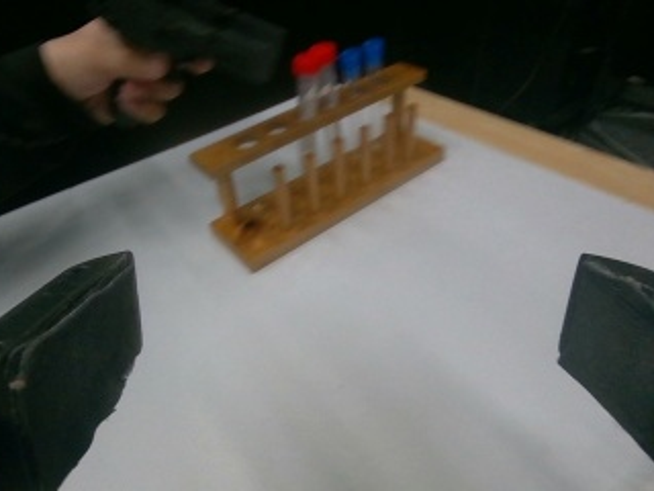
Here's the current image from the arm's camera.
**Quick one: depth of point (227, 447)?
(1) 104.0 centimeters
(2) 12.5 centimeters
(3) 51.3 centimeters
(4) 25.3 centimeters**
(4) 25.3 centimeters

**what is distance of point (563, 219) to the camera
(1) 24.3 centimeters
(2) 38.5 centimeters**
(2) 38.5 centimeters

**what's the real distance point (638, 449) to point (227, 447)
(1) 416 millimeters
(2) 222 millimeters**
(2) 222 millimeters

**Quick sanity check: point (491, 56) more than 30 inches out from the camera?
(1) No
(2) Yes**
(2) Yes

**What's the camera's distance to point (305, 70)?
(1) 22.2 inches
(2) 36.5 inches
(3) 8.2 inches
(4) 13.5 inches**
(4) 13.5 inches

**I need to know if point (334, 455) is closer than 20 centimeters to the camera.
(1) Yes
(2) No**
(2) No

